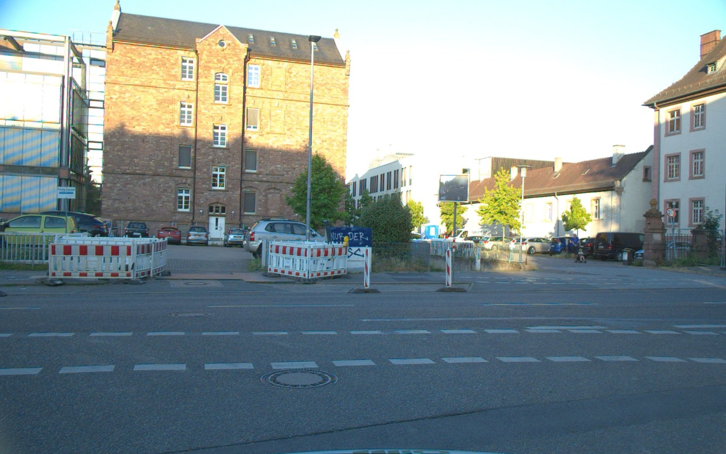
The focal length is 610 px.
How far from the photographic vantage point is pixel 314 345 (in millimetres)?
7559

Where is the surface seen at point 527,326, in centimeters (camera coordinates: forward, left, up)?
(964, -251, -156)

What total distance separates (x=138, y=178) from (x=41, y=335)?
50737mm

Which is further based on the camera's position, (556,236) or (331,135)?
(331,135)

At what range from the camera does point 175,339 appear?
7.77 metres

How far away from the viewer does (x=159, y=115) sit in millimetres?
55908

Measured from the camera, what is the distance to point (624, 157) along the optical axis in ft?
182

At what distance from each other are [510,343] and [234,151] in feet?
170

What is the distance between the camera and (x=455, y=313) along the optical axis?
11351 mm

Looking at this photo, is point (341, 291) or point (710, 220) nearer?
point (341, 291)

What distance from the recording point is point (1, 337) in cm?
748

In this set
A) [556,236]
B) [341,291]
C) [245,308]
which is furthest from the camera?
[556,236]

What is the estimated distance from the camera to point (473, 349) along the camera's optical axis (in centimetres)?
778

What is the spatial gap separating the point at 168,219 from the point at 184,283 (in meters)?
41.1

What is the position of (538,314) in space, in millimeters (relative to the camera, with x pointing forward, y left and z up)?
(11466, -3185, -1628)

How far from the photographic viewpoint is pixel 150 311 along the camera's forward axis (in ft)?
35.4

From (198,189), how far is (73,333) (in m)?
49.9

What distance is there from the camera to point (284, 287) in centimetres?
1748

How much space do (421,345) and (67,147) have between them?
176 ft

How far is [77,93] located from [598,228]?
48.2 meters

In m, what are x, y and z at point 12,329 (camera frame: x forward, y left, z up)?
(8.08, 4.72, -1.34)

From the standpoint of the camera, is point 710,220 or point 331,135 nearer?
point 710,220

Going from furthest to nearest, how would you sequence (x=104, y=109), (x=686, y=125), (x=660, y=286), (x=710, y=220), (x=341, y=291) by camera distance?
(x=104, y=109)
(x=686, y=125)
(x=710, y=220)
(x=660, y=286)
(x=341, y=291)
